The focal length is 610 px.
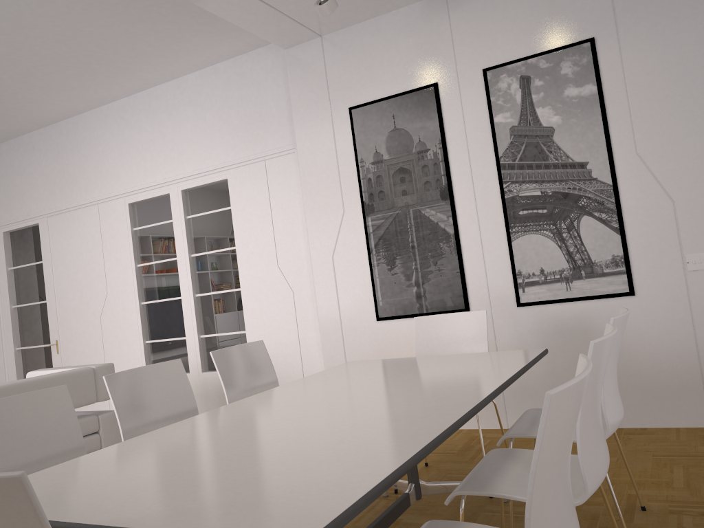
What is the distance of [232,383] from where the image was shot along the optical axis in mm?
3351

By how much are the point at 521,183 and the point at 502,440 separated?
2318 mm

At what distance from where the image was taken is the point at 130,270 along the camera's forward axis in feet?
21.3

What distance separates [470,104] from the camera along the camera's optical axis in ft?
15.0

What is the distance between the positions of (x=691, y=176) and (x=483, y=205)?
53.6 inches

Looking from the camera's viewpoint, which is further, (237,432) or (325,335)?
(325,335)

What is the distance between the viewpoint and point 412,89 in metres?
4.80

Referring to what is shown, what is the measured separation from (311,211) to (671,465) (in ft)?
10.6

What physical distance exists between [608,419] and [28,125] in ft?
22.7

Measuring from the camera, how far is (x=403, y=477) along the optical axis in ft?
12.0

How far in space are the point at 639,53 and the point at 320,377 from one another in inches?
118

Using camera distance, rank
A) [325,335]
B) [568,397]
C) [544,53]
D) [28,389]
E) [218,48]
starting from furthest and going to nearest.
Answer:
1. [218,48]
2. [325,335]
3. [544,53]
4. [28,389]
5. [568,397]

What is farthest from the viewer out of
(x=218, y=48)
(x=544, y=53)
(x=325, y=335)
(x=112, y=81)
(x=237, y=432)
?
(x=112, y=81)

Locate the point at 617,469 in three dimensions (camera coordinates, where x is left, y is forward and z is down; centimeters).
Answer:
(-146, 334, 119)

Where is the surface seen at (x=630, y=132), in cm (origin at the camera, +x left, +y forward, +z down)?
(-186, 408, -80)

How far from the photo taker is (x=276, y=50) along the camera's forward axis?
5.60 m

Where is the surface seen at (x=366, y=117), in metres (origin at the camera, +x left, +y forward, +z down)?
(-0.12, 4.98, -1.09)

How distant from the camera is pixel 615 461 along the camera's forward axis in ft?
11.4

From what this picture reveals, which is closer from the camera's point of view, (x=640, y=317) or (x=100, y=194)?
(x=640, y=317)

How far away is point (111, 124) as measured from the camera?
662 centimetres

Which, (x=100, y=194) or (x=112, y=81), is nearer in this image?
(x=112, y=81)

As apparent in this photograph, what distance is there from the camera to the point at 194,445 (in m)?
2.02

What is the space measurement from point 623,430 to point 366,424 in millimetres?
2792
